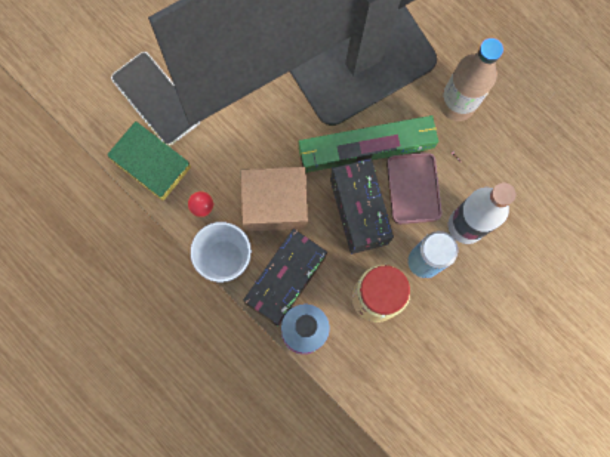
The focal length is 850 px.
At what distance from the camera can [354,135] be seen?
131.9 centimetres

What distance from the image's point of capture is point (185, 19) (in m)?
0.911

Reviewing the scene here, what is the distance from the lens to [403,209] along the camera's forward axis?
1339 millimetres

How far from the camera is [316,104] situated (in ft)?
4.457

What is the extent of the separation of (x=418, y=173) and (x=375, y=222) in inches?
5.50

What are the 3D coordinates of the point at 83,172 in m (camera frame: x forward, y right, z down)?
(2.264, -0.591, -0.150)

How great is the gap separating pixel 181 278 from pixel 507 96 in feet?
3.670

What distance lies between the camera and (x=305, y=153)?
131.2 centimetres

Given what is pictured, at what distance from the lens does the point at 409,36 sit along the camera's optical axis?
1382 mm

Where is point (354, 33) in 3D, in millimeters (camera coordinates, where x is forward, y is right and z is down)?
(1233, 72, -283)

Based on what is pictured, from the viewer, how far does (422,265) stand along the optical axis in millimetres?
1229

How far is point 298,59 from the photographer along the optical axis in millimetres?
1232

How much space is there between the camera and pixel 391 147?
1317 mm

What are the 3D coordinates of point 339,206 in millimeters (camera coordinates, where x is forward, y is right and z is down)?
(1306, 53, -34)

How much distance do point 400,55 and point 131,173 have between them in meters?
0.470
